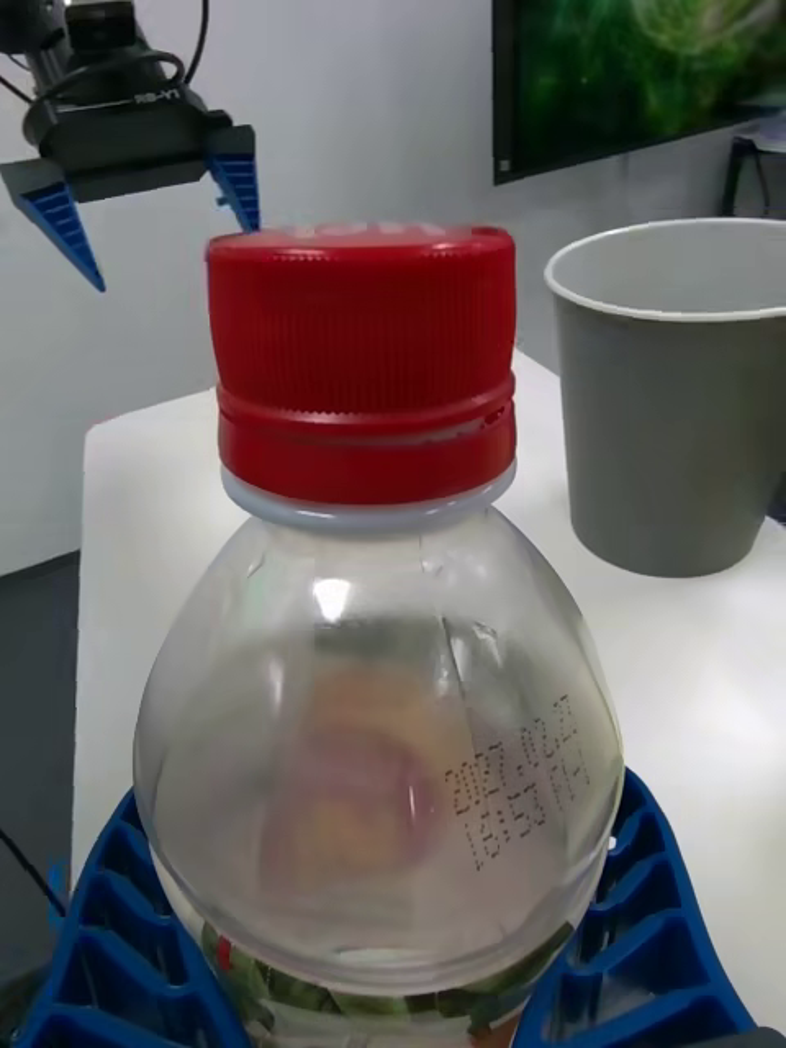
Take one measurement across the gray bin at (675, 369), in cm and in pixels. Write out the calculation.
Real size ~ 28.9 cm
Opposite edges: (665, 223), (665, 575)
Size in the image = 575 - 223 = 352 px
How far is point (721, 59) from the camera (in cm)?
143.9
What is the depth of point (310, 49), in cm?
146.3
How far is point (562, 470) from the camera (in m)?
0.667
